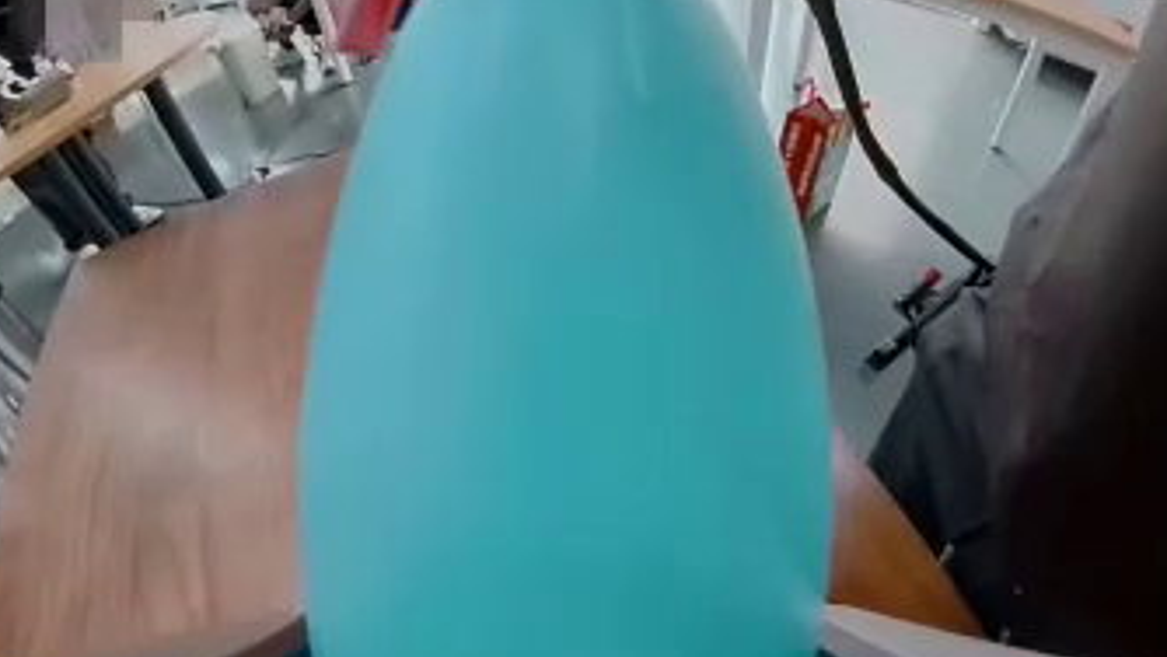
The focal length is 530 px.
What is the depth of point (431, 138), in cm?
6.8
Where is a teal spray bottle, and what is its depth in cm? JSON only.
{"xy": [567, 497], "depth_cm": 6.5}
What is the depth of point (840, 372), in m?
1.175
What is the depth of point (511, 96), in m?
0.066
